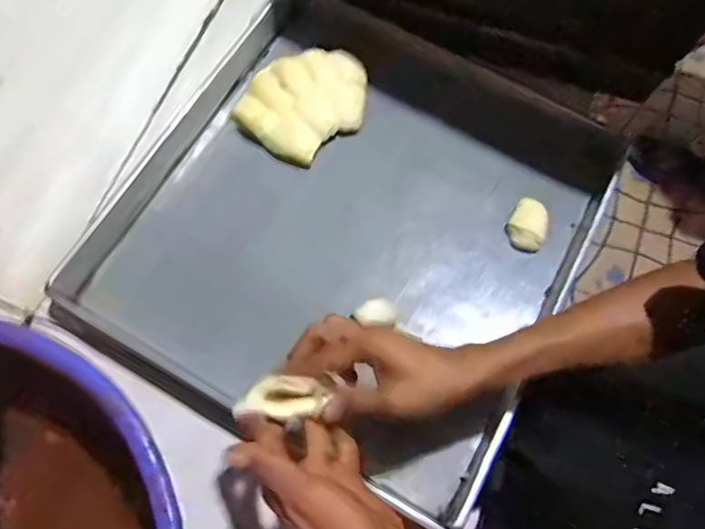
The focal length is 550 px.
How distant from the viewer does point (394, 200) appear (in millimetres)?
631

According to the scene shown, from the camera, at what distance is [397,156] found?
2.101 feet

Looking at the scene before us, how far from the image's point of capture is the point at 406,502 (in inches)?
20.07

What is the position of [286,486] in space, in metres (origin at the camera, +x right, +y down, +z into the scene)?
(-0.038, 0.129, 0.320)

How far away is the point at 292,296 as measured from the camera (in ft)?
2.020

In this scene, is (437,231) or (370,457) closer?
(370,457)

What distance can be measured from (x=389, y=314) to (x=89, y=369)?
0.920 ft

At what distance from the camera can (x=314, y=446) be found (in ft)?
1.316

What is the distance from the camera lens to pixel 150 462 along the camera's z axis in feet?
1.306

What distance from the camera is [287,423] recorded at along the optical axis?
0.405 meters

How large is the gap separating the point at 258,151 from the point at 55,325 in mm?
290

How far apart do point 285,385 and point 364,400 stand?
6.3 centimetres

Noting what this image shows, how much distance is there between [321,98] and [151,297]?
0.298m

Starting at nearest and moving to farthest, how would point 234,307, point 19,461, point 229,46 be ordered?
1. point 19,461
2. point 234,307
3. point 229,46

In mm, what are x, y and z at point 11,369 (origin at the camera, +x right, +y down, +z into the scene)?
(-305, 94, 500)

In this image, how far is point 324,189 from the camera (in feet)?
2.084

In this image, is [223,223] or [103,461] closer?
[103,461]

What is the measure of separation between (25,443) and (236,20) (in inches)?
21.45

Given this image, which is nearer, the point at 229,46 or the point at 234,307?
the point at 234,307

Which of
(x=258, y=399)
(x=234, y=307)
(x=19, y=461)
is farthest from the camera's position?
(x=234, y=307)

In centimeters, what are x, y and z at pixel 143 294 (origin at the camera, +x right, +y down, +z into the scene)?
(-22.7, 3.2, 60.2)

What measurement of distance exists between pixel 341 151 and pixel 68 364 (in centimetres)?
36.4

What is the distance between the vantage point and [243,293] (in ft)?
2.016
